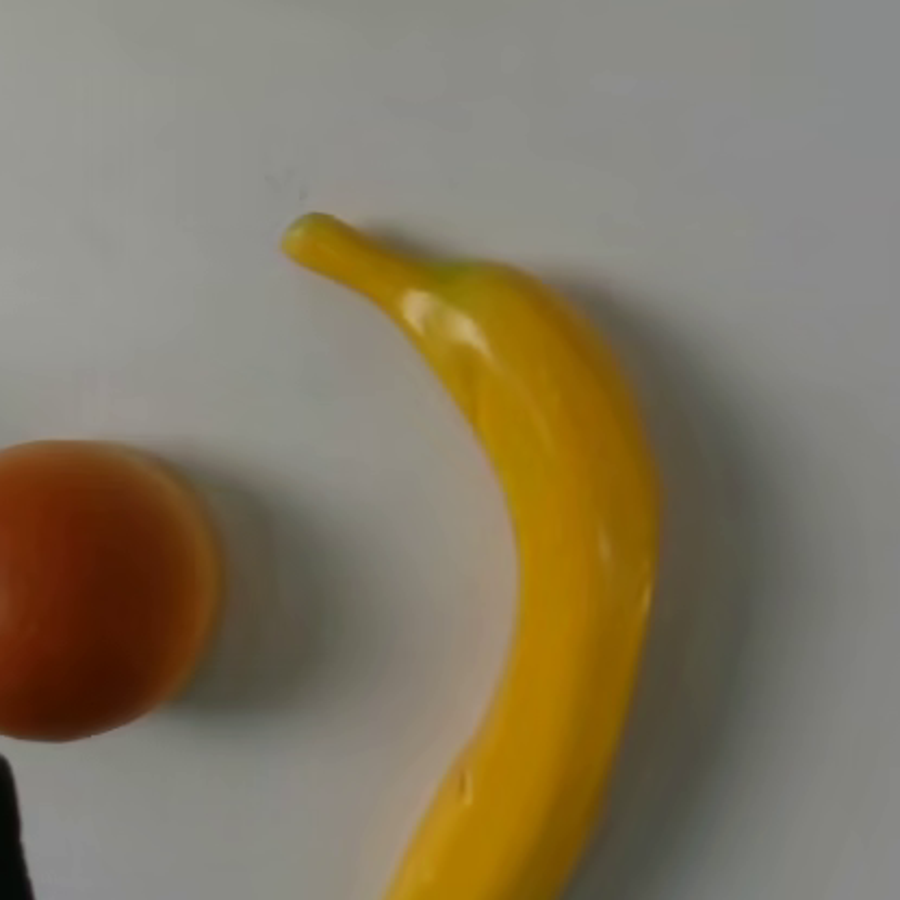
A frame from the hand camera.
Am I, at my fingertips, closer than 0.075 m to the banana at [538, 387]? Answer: no
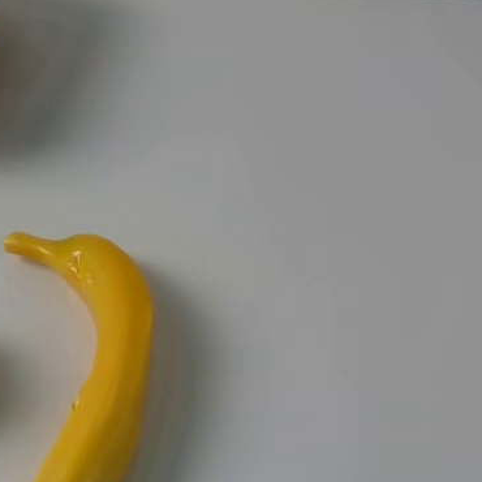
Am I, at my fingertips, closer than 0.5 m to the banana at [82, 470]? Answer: yes
